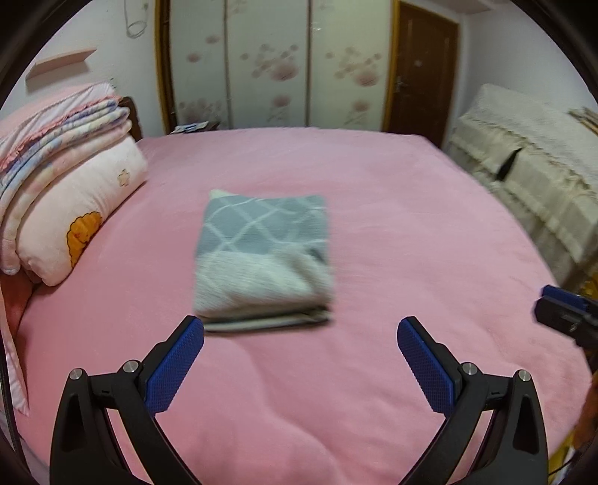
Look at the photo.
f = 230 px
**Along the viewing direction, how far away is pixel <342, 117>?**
The camera is 70.0 in from pixel <342, 117>.

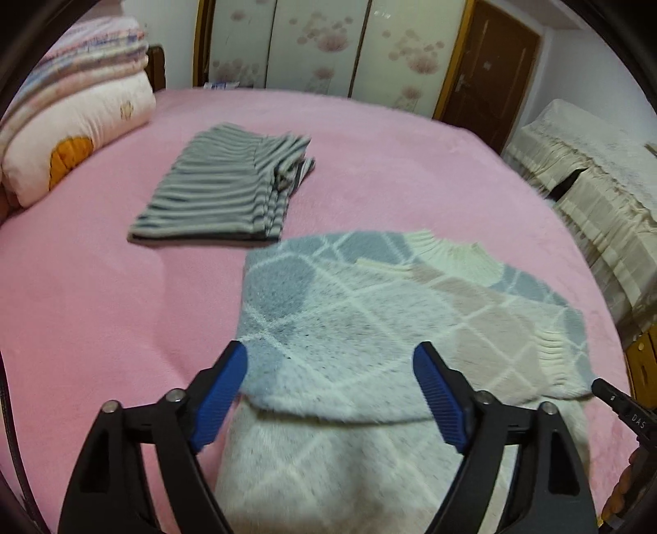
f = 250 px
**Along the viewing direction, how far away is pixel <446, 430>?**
The camera is 2.7 in from pixel <446, 430>.

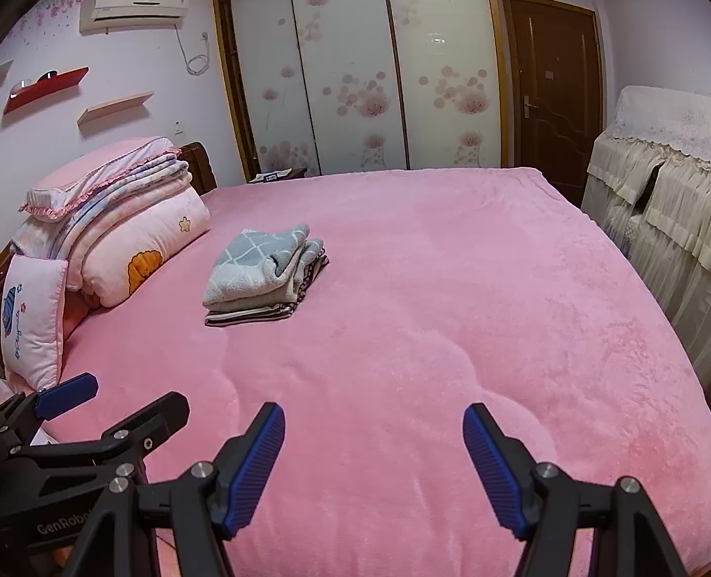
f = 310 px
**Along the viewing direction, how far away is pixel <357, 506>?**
The camera is 11.1 in from pixel <357, 506>.

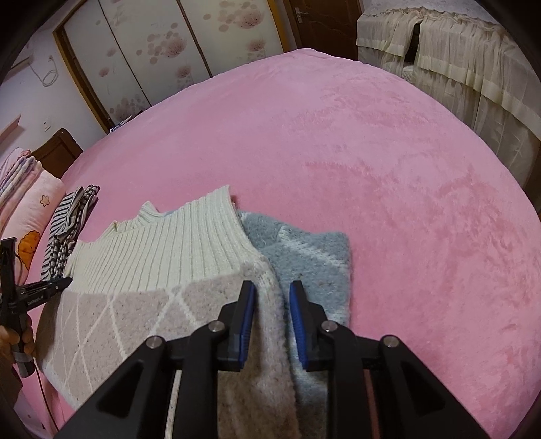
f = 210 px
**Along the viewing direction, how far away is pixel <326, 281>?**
The camera is 4.7 in from pixel <326, 281>.

